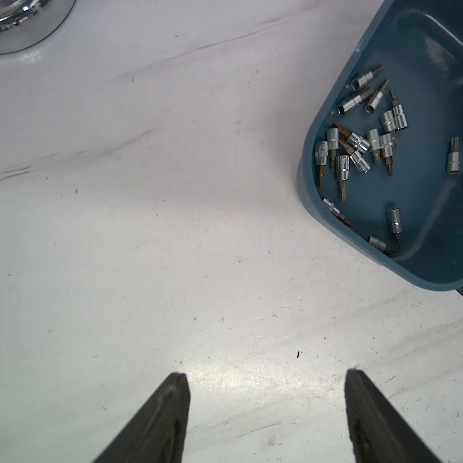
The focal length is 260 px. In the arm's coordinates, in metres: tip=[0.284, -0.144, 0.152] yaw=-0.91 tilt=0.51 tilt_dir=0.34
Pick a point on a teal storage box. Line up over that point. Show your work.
Teal storage box: pixel (433, 42)
Going straight down, the gripper lands at: (227, 295)
Gap right in the image ≈ 0.204 m
Gap up in the image ≈ 0.228 m
Image right, in the arm's axes = (cos(yaw), sin(yaw)) = (cos(-0.91), sin(-0.91)) = (0.614, -0.790)
Image up, in the arm's axes = (-sin(yaw), cos(yaw)) = (0.790, 0.614)
Move = gap right · image right + gap up · image up = 0.204 · (0.614, -0.790) + 0.228 · (0.790, 0.614) = (0.305, -0.021) m
Target = tip + move = (0.284, -0.144) + (0.305, -0.021) = (0.589, -0.165) m
Length of the move = √(0.305² + (-0.021)²) = 0.306 m
Lined up before moving (within 0.02 m)? 0.306 ≥ 0.02, so no
